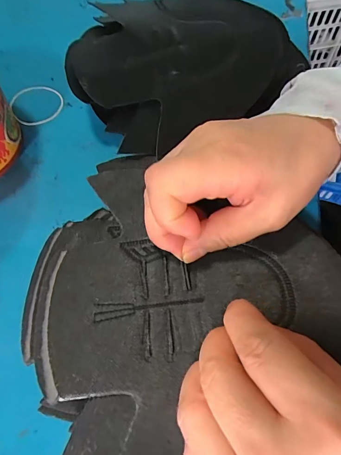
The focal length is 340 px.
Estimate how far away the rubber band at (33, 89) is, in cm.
34.9
